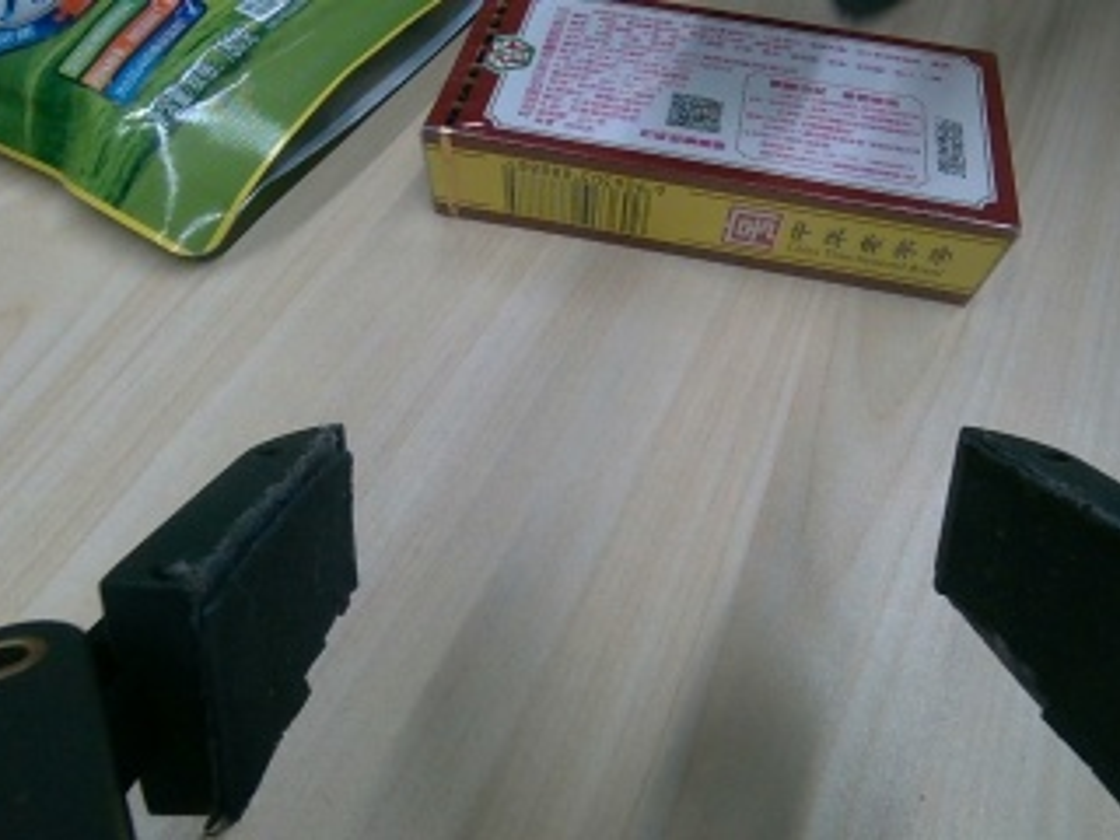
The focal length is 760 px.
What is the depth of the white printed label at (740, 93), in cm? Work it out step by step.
Real span ≈ 10.0 cm
Edge pixels: (527, 58), (986, 135)
Span in the image = √((986 - 527)² + (135 - 58)²) = 465 px
Depth = focal length × real span / span in the image = 760 × 10.0 / 465 = 16.3 cm
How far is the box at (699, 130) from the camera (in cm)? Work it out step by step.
Real span ≈ 11.9 cm
Edge pixels: (445, 87), (1014, 184)
Span in the image = √((1014 - 445)² + (184 - 87)²) = 577 px
Depth = focal length × real span / span in the image = 760 × 11.9 / 577 = 15.7 cm
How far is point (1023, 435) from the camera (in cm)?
15.1
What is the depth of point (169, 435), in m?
0.145
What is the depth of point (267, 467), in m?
0.079
